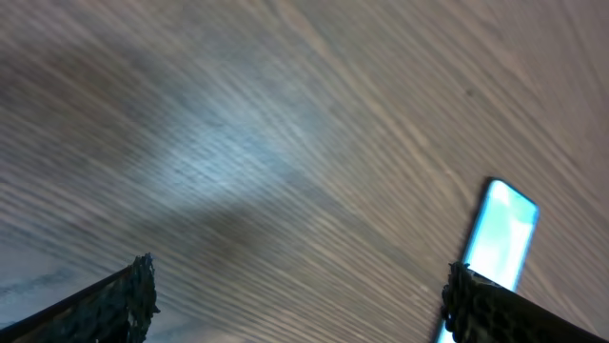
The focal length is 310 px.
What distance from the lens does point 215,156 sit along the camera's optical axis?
14.9 centimetres

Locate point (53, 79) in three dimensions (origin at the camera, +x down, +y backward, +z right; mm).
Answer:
(-36, -118, -97)

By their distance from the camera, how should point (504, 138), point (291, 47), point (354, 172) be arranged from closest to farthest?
point (291, 47) < point (354, 172) < point (504, 138)

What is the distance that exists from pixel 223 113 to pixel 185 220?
0.054 m

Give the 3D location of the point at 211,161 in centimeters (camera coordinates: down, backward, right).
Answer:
(-0.5, -14.8, -4.5)

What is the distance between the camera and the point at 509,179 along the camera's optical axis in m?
0.266

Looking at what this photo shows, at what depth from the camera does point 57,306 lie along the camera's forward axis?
6.6cm

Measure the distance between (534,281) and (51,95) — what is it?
0.394m

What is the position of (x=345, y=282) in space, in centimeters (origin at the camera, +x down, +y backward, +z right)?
(6.8, -19.1, 2.5)

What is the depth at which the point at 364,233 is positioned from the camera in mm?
195

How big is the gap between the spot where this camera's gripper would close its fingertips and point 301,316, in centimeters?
9.6

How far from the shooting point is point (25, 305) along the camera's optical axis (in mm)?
119

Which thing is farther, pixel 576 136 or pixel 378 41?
pixel 576 136

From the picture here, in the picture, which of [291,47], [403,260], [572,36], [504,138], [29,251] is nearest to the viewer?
[29,251]

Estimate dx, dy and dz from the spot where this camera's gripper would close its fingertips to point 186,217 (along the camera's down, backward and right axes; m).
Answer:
(-0.012, -0.049, -0.055)

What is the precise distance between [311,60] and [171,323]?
150mm

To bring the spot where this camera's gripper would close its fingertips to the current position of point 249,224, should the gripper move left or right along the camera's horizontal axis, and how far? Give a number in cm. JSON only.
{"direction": "left", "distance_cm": 2.8}

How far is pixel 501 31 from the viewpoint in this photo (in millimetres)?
246

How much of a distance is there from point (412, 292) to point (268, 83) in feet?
0.566

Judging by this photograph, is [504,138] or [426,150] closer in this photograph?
[426,150]

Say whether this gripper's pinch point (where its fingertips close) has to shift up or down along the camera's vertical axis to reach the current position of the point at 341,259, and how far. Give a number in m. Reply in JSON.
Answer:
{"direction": "down", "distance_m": 0.019}

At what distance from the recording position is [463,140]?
233 mm

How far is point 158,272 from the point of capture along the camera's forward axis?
5.54 inches

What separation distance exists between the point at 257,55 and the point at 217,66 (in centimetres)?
2.1

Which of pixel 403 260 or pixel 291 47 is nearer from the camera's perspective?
pixel 291 47

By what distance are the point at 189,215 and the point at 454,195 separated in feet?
0.619

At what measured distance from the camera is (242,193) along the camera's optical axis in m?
0.156
